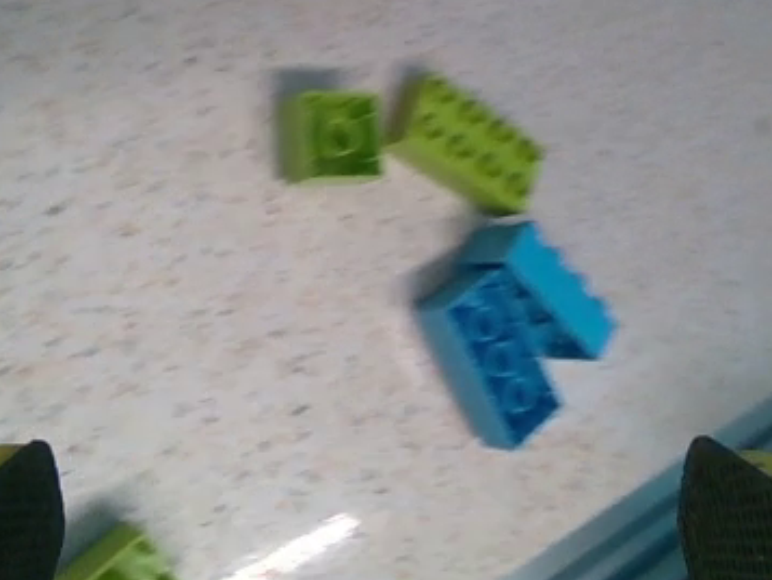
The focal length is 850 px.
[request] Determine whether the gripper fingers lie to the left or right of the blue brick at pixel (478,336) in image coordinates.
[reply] Left.
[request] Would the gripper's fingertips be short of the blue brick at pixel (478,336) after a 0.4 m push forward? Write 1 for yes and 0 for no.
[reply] 0
